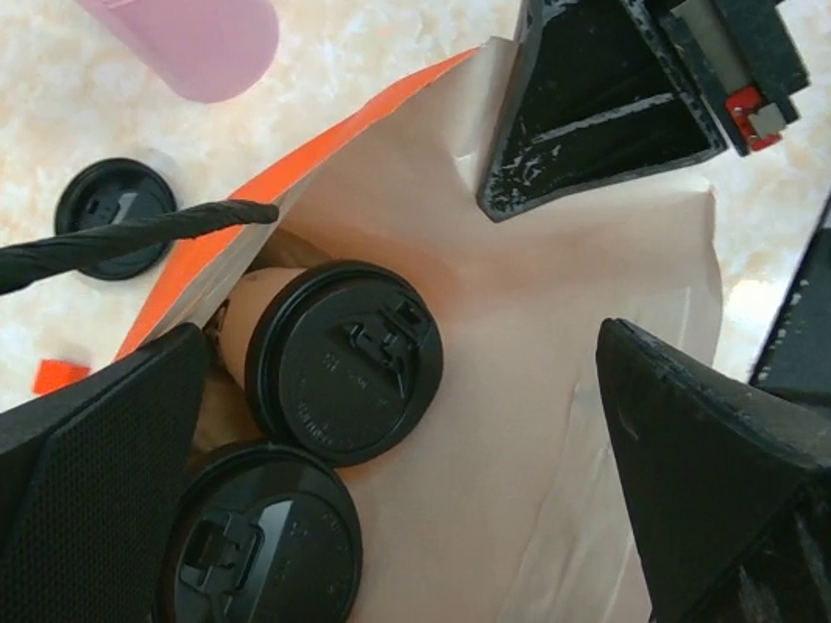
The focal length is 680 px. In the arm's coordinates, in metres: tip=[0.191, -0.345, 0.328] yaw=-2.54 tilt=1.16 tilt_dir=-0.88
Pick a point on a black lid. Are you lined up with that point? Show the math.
Black lid: pixel (116, 193)
Spot straight below the gripper: (493, 407)
Error right in the picture ≈ -0.279 m
Error up in the picture ≈ 0.160 m
Picture right, in the arm's axes = (cos(yaw), sin(yaw)) = (cos(-2.54), sin(-2.54)) = (-0.824, -0.566)
Picture up, in the arm's axes = (-sin(yaw), cos(yaw)) = (0.566, -0.824)
Move = error right × picture right + error up × picture up = -0.279 × (-0.824, -0.566) + 0.160 × (0.566, -0.824) = (0.320, 0.026) m
Target = tip + move = (0.191, -0.345) + (0.320, 0.026) = (0.511, -0.319) m
Length of the move = √(0.320² + 0.026²) = 0.321 m
Lined up (within 0.02 m)? 0.321 ≥ 0.02, so no
